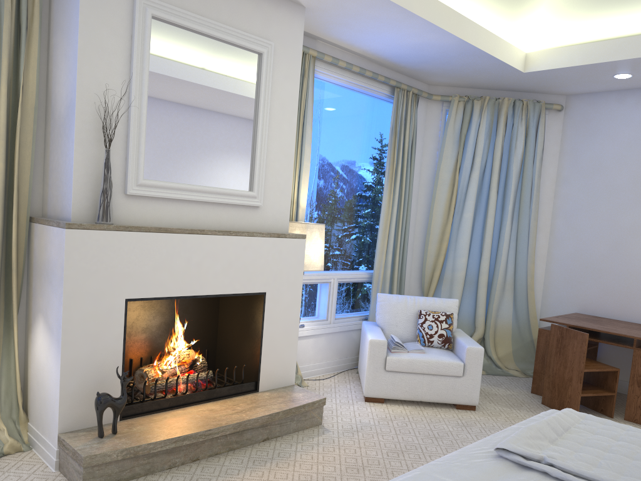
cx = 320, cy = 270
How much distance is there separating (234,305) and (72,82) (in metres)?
1.57

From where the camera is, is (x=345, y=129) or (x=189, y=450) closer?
(x=189, y=450)

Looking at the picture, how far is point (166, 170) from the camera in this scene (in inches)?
112

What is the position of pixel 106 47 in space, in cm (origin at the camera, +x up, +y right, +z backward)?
(103, -99, -256)

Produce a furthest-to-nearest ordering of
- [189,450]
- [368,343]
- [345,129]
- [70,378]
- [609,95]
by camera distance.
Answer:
[609,95], [345,129], [368,343], [189,450], [70,378]

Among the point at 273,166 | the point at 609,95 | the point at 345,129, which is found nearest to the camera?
the point at 273,166

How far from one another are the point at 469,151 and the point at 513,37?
0.98m

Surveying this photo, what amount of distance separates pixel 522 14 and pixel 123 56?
115 inches

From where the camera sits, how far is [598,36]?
4052 millimetres

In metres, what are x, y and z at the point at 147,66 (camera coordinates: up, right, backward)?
(0.98, -0.83, -2.67)

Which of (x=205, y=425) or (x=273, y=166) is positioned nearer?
(x=205, y=425)

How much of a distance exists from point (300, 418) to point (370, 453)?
1.53 feet

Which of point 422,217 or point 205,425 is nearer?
point 205,425

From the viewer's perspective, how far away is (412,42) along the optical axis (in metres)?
3.85

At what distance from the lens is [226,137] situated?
307 centimetres

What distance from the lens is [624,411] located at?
4.11 metres

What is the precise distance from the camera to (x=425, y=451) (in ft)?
10.2

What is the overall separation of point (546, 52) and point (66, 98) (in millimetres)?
3439

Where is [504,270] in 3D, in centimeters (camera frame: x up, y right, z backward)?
(0, 165, -496)

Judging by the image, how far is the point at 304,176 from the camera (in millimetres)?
3921

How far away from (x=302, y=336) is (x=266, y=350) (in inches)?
35.6

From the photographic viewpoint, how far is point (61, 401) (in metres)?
2.52

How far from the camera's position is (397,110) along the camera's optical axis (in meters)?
4.59
